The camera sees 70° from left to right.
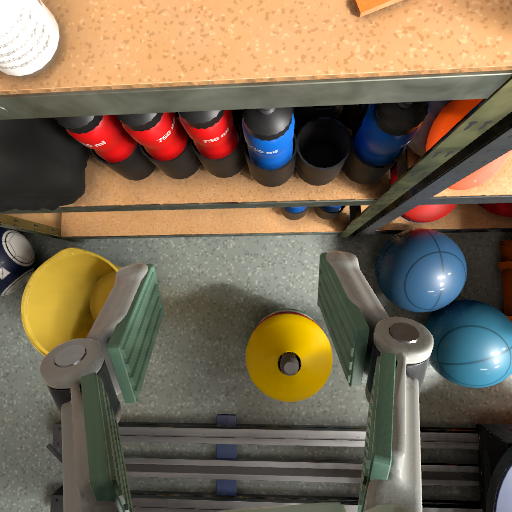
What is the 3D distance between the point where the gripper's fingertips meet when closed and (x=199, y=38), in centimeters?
23.5

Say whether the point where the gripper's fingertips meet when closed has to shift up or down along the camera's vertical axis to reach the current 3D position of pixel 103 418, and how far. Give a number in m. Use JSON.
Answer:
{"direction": "down", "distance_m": 0.020}

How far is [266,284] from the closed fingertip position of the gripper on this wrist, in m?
1.002

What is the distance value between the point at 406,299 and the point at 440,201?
0.340 m

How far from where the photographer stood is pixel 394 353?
0.094 m

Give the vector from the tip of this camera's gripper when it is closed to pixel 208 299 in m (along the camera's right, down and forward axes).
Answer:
(-0.142, 0.119, 1.008)

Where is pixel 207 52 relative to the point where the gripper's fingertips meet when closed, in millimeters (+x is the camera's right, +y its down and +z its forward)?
(-31, -170, 143)

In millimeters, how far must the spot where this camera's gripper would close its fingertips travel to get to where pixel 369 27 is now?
246

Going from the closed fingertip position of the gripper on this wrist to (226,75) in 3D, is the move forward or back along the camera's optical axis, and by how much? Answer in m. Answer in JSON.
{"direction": "forward", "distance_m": 0.140}

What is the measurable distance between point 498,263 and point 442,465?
0.597m

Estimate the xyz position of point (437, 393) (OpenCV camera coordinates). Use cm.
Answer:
(52.9, 40.1, 107.2)

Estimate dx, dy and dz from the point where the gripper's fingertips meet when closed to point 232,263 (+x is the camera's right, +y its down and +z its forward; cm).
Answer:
(-6.7, 0.7, 101.1)

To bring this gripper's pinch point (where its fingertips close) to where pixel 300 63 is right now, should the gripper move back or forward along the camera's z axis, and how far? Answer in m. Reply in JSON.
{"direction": "forward", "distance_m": 0.137}

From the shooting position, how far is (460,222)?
101.9 cm

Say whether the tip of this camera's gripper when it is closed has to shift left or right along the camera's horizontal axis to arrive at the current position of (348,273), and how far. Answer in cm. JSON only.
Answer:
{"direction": "right", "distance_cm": 3.7}

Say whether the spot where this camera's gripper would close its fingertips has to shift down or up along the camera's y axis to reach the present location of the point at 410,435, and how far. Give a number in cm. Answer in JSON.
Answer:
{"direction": "down", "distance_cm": 2.3}

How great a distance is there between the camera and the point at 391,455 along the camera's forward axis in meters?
0.071

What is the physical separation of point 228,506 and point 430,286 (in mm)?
830

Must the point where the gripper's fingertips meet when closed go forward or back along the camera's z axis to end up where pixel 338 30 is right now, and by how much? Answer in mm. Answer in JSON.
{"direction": "forward", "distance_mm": 137}

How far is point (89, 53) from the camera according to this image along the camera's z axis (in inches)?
11.23
